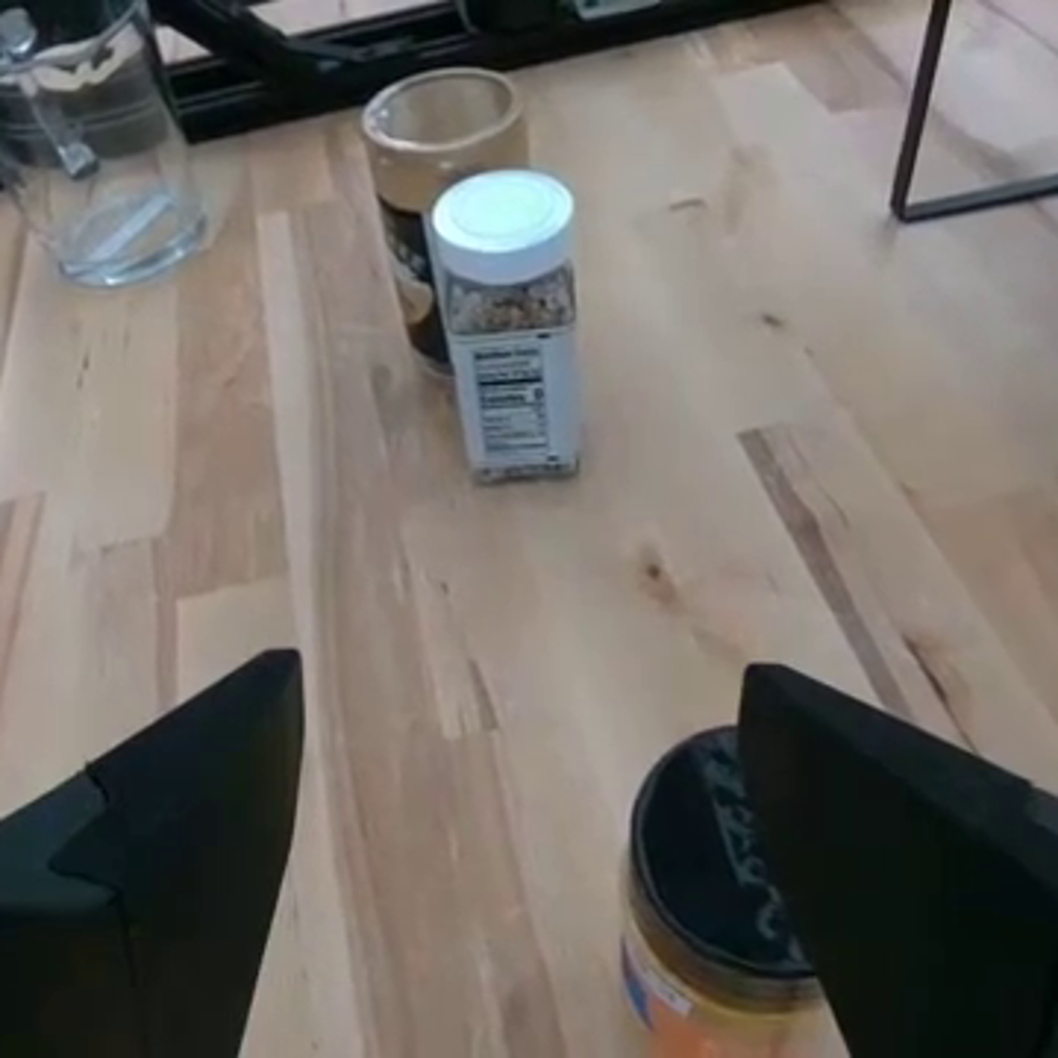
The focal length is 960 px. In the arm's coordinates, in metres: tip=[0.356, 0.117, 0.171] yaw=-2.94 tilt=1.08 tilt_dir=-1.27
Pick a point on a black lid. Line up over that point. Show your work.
Black lid: pixel (700, 868)
Where the gripper would land: (612, 1055)
Gap right in the picture ~ 0.020 m
Gap up in the picture ~ 0.005 m
Picture right, in the arm's axes = (cos(yaw), sin(yaw)) = (cos(-2.94), sin(-2.94)) = (-0.980, -0.200)
Picture up, in the arm's axes = (-sin(yaw), cos(yaw)) = (0.200, -0.980)
Move = gap right * picture right + gap up * picture up = 0.020 * (-0.980, -0.200) + 0.005 * (0.200, -0.980) = (-0.019, -0.009) m
Goal = tip + move = (0.356, 0.117) + (-0.019, -0.009) = (0.337, 0.108) m
Distance to move = sqrt((-0.019)**2 + (-0.009)**2) = 0.021 m
Lined up already (within 0.02 m)? 0.021 >= 0.02, so no
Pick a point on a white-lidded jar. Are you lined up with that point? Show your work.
White-lidded jar: pixel (504, 210)
Where the gripper would land: (612, 1055)
Gap right in the picture ~ -0.004 m
Gap up in the picture ~ 0.213 m
Picture right, in the arm's axes = (cos(yaw), sin(yaw)) = (cos(-2.94), sin(-2.94)) = (-0.980, -0.200)
Picture up, in the arm's axes = (-sin(yaw), cos(yaw)) = (0.200, -0.980)
Move = gap right * picture right + gap up * picture up = -0.004 * (-0.980, -0.200) + 0.213 * (0.200, -0.980) = (0.047, -0.208) m
Goal = tip + move = (0.356, 0.117) + (0.047, -0.208) = (0.403, -0.091) m
Distance to move = sqrt(0.047**2 + (-0.208)**2) = 0.213 m
Lined up (within 0.02 m)? 0.213 >= 0.02, so no
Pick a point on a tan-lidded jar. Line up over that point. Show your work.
Tan-lidded jar: pixel (445, 121)
Where the gripper would land: (612, 1055)
Gap right in the picture ~ -0.023 m
Gap up in the picture ~ 0.285 m
Picture right, in the arm's axes = (cos(yaw), sin(yaw)) = (cos(-2.94), sin(-2.94)) = (-0.980, -0.200)
Picture up, in the arm's axes = (-sin(yaw), cos(yaw)) = (0.200, -0.980)
Move = gap right * picture right + gap up * picture up = -0.023 * (-0.980, -0.200) + 0.285 * (0.200, -0.980) = (0.080, -0.275) m
Goal = tip + move = (0.356, 0.117) + (0.080, -0.275) = (0.436, -0.158) m
Distance to move = sqrt(0.080**2 + (-0.275)**2) = 0.286 m
Lined up already (within 0.02 m)? 0.286 >= 0.02, so no
